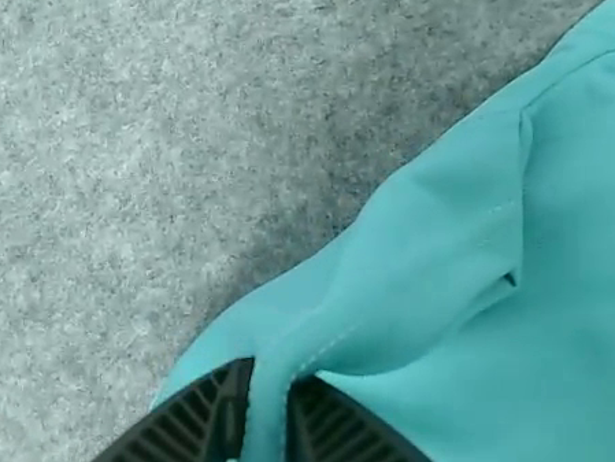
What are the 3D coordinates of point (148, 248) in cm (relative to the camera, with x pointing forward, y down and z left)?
(21.0, 0.6, 5.4)

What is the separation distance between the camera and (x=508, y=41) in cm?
19.0

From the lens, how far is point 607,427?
0.544 feet

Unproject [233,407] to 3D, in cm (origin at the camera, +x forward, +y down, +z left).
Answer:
(11.5, 3.3, 1.4)

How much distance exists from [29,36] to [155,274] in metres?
0.099

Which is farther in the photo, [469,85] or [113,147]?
[113,147]

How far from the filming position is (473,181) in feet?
0.543

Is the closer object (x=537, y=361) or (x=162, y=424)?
(x=162, y=424)

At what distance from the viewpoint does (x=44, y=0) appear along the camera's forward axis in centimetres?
22.6

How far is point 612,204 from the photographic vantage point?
0.172 m

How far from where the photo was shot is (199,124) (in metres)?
0.210

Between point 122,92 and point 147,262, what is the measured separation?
0.195ft

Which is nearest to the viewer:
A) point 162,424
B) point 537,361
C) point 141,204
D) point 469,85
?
point 162,424

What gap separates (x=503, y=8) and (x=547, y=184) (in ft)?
0.184

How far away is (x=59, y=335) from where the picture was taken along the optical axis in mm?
214

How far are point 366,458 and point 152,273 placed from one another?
129 mm

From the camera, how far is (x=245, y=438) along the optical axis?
0.388ft

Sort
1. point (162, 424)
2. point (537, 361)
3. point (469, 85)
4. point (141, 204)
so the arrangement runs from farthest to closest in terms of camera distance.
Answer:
point (141, 204)
point (469, 85)
point (537, 361)
point (162, 424)

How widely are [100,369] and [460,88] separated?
0.491 ft

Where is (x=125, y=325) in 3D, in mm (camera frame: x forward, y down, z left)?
(209, 32, 62)

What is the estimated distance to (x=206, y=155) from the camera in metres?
0.208

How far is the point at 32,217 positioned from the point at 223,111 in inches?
3.11

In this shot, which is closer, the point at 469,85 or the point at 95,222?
the point at 469,85
